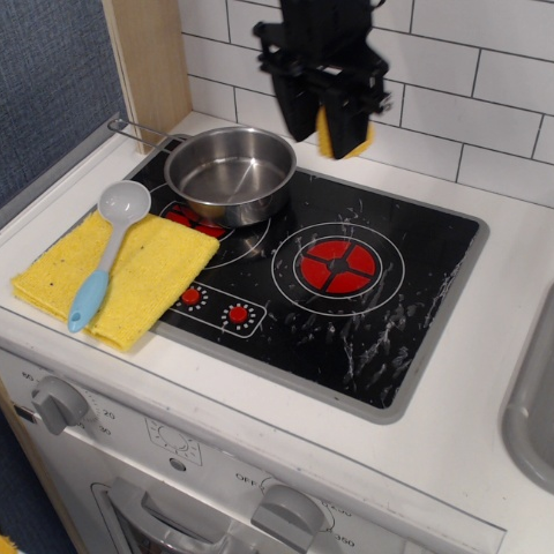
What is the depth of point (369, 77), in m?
0.399
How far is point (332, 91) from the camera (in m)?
0.394
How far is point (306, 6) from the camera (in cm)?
37.0
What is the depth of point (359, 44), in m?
0.394
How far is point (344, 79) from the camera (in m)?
0.393
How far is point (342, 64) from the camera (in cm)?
38.2
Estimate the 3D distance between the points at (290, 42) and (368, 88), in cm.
5.2
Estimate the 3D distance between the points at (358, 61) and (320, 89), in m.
0.040
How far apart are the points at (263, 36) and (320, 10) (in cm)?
5.8
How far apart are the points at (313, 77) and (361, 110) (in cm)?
3.6
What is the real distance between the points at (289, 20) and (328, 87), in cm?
4.4
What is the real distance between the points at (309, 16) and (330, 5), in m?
0.014
